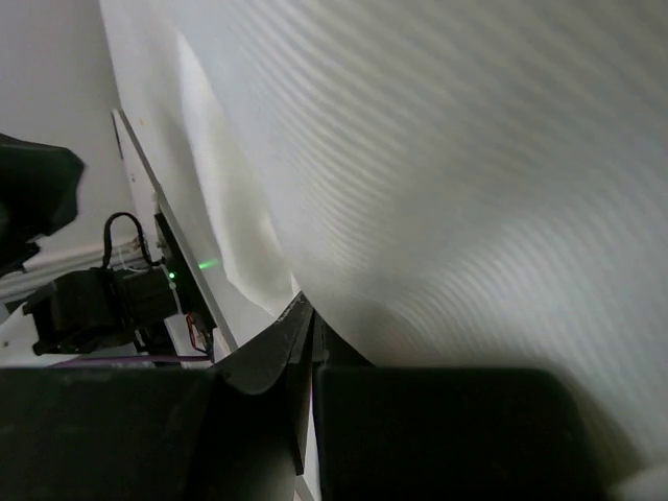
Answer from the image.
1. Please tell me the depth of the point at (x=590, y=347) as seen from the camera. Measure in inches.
2.5 in
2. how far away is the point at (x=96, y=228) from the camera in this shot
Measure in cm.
75.2 cm
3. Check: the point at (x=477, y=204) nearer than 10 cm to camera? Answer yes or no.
Yes
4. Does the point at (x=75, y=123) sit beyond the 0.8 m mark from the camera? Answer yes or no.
No
